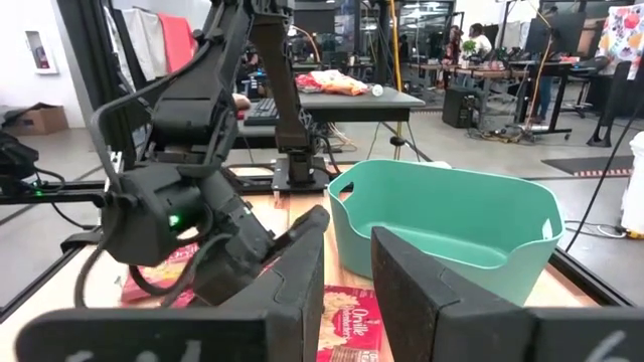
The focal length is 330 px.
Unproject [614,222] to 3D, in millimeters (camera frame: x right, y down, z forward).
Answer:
(1966, 264, 2137)

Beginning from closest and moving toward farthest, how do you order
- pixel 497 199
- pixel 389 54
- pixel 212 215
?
pixel 212 215
pixel 497 199
pixel 389 54

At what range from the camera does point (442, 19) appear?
190.08 inches

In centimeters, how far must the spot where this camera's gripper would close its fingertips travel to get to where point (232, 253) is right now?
20.8

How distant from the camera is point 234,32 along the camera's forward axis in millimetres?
356

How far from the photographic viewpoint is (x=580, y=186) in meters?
2.658

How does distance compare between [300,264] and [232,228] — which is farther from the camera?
[232,228]

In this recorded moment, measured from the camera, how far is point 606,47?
395.0cm

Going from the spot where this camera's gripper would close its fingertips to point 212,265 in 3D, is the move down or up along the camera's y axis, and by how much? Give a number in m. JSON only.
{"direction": "down", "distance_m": 0.055}

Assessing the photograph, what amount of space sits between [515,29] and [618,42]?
111.3 centimetres

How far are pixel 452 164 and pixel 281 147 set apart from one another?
288.0 centimetres

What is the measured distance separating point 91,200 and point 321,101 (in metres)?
0.673

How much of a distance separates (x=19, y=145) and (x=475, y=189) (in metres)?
0.876

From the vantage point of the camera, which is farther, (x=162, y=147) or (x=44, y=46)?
(x=44, y=46)

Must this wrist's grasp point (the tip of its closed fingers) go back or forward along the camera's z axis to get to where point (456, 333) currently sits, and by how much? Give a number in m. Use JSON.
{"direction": "back", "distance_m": 0.053}

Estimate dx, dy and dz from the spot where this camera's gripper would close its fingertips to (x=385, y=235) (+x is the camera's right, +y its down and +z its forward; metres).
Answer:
(0.010, -0.003, -0.011)

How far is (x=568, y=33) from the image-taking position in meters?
3.561

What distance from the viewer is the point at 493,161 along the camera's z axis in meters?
3.241

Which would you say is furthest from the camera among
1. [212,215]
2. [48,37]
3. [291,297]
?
[48,37]

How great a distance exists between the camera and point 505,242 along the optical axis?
1.535 feet

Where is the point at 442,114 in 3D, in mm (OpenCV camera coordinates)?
(2018, -1134, 5311)

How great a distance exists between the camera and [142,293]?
0.425m

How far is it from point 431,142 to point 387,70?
2.809 meters

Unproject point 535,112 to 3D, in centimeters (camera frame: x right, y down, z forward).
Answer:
(264.9, -87.0, 393.1)

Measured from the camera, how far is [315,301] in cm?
7.5

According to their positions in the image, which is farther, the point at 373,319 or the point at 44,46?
the point at 44,46

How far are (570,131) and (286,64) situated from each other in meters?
4.666
